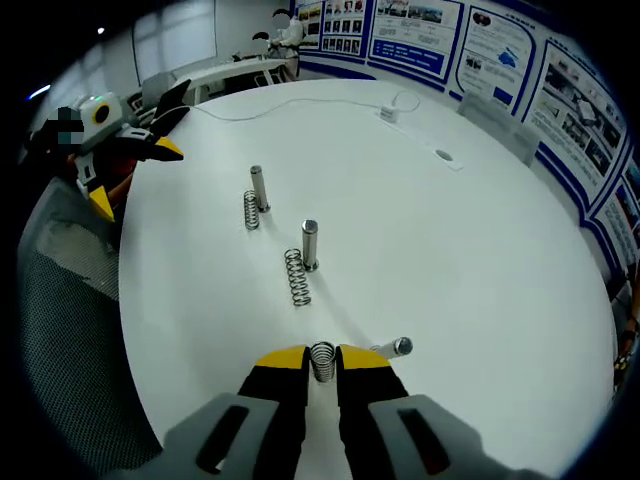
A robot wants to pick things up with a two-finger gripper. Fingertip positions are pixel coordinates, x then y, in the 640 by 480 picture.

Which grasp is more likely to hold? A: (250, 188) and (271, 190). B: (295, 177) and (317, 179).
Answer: A

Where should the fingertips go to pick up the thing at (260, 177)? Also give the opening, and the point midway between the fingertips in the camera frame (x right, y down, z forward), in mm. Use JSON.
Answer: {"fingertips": [[237, 196], [281, 185]], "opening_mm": 50, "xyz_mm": [-70, -61, 214]}

